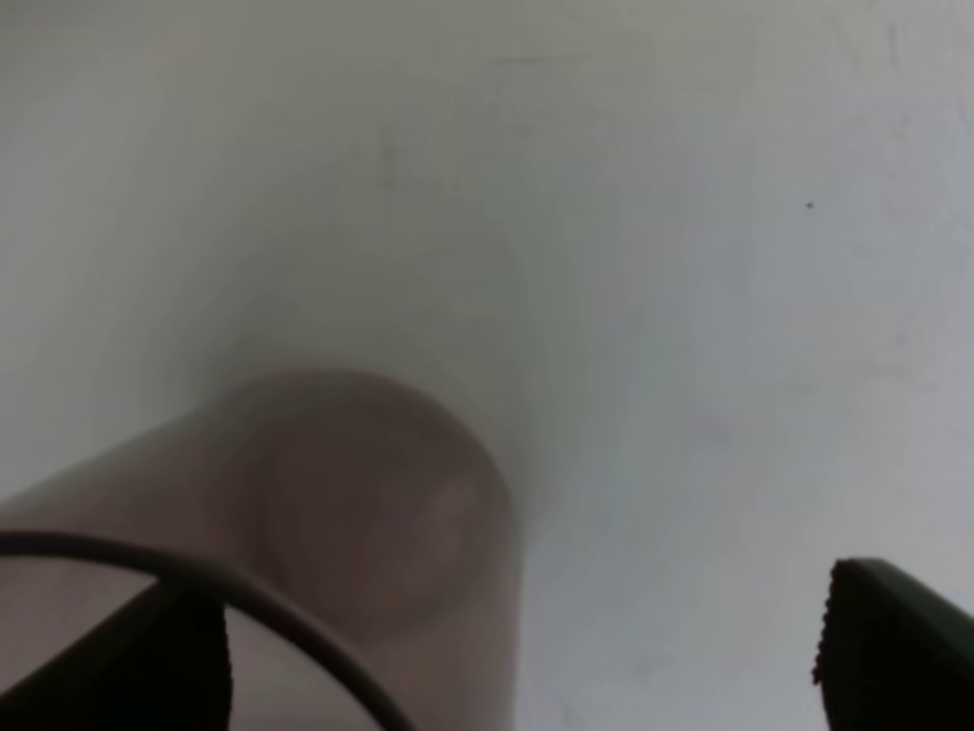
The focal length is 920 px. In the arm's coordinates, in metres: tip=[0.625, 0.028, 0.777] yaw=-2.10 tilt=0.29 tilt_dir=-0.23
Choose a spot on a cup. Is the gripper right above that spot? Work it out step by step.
Cup: pixel (381, 526)
Going straight down, the gripper lands at: (531, 520)
Offset right in the picture ≈ -0.026 m
Offset up in the picture ≈ -0.003 m
Picture right, in the arm's axes = (cos(yaw), sin(yaw)) = (cos(-2.10), sin(-2.10)) = (-0.505, -0.863)
Picture up, in the arm's axes = (-sin(yaw), cos(yaw)) = (0.863, -0.505)
Move = offset right · picture right + offset up · picture up = -0.026 · (-0.505, -0.863) + (-0.003) · (0.863, -0.505) = (0.011, 0.024) m
Goal = tip + move = (0.625, 0.028) + (0.011, 0.024) = (0.636, 0.052) m
Length of the move = √(0.011² + 0.024²) = 0.026 m
Lined up (within 0.02 m)? 0.026 ≥ 0.02, so no
